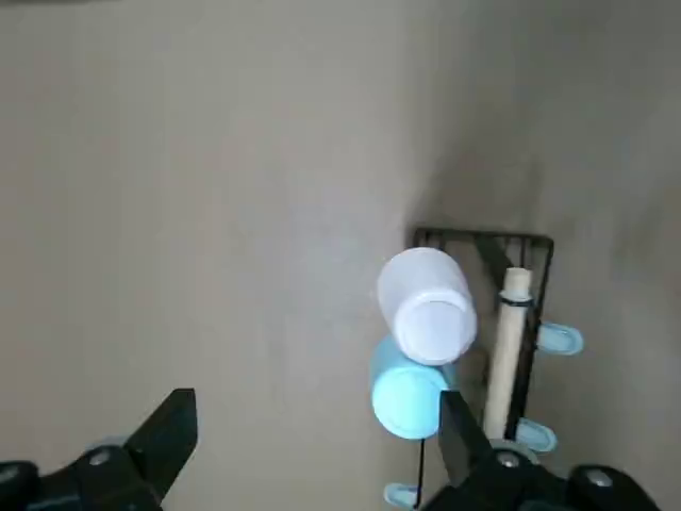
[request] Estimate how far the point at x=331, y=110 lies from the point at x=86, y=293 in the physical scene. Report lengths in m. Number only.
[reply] 0.381
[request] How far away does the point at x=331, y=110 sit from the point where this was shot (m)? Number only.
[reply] 0.405
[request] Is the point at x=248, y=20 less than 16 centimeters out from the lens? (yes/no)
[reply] No.
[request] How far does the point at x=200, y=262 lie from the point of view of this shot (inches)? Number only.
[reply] 18.7
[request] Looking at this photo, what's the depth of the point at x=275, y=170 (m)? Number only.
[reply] 0.432
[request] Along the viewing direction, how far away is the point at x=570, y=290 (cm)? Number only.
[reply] 40.8
